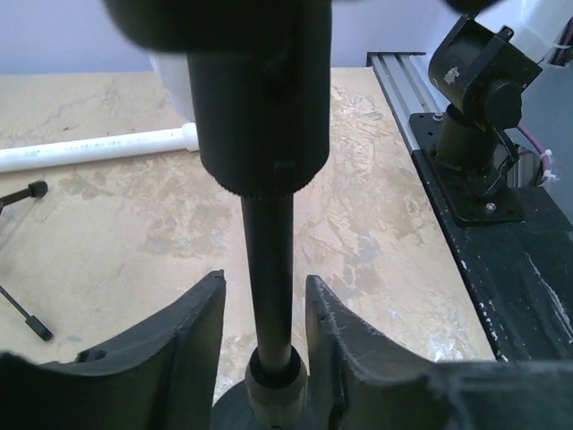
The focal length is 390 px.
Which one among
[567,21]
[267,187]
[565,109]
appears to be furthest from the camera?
[565,109]

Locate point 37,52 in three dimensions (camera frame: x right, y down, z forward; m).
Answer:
(-0.414, -0.269, 0.632)

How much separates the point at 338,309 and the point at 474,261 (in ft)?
0.976

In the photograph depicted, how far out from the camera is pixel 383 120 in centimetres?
52.9

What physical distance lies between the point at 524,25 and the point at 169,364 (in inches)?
14.77

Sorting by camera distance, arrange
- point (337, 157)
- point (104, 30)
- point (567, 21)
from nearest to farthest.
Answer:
point (567, 21) → point (337, 157) → point (104, 30)

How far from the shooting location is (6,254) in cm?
36.4

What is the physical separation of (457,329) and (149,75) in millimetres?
571

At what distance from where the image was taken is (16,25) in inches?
23.82

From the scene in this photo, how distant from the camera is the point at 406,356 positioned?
0.073 m

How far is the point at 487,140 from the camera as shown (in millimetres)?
389

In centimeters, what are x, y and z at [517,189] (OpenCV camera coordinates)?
(25.1, -2.8, 41.7)

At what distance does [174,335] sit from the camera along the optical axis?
8.4cm

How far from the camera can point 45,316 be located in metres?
0.318

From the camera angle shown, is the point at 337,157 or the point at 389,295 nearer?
the point at 389,295

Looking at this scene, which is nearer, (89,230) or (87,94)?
(89,230)

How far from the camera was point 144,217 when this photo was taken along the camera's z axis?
1.308ft

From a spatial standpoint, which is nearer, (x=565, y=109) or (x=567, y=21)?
(x=567, y=21)

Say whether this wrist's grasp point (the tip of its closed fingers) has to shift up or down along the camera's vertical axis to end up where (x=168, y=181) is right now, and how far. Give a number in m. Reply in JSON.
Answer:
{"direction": "up", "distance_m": 0.064}

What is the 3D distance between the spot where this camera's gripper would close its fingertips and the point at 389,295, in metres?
0.214

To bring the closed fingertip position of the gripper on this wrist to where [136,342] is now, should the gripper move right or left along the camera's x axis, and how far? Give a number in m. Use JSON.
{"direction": "left", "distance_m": 0.023}

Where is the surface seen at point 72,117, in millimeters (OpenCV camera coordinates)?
(-299, -135, 533)

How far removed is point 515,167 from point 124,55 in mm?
607

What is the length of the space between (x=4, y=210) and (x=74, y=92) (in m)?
0.254

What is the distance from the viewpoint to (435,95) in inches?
22.43

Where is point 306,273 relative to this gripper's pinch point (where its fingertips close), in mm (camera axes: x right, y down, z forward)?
(27, 28, 202)

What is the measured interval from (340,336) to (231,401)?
0.205 m
